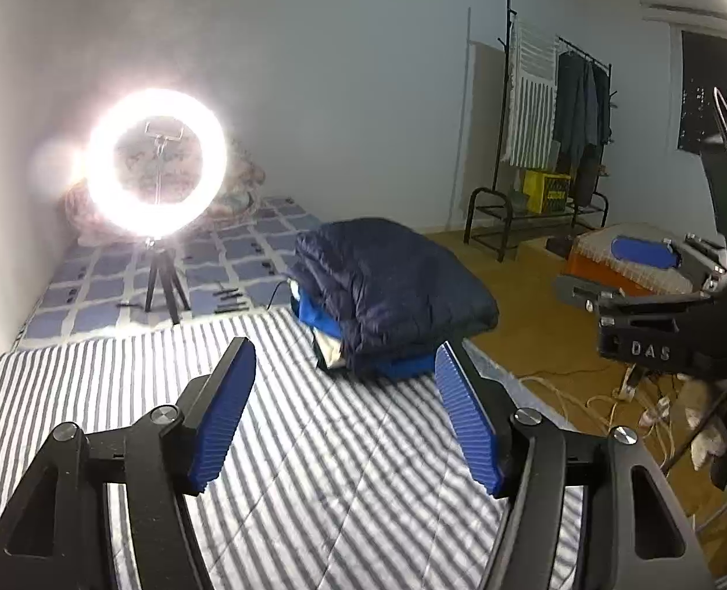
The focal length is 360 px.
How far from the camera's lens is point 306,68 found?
4.785 ft

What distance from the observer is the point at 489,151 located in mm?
2228

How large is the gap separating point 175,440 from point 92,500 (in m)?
0.026

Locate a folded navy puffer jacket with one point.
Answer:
(393, 287)

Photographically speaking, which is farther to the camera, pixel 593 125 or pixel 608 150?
pixel 608 150

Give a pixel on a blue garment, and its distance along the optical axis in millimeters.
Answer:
(318,316), 599 millimeters

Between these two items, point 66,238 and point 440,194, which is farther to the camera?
point 440,194

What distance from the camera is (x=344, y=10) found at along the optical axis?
137.7 centimetres

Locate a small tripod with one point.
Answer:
(156,164)

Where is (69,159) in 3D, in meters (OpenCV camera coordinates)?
(-1.072, -0.457, 0.907)

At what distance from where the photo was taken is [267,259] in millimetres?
1046

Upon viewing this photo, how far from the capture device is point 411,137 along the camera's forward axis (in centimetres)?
191.4

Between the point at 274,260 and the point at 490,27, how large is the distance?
211.1 centimetres

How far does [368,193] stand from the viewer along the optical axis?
6.412 feet

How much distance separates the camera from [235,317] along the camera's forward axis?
723mm

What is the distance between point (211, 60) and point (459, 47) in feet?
4.799

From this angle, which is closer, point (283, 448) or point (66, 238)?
point (283, 448)

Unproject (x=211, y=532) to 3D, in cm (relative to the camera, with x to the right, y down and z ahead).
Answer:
(-16.8, 28.4, 32.2)

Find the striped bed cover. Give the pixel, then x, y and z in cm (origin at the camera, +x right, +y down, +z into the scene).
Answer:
[128,380], at (-40.0, 16.2, 51.3)

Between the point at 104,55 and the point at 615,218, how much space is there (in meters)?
3.567

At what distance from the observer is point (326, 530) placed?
349 millimetres
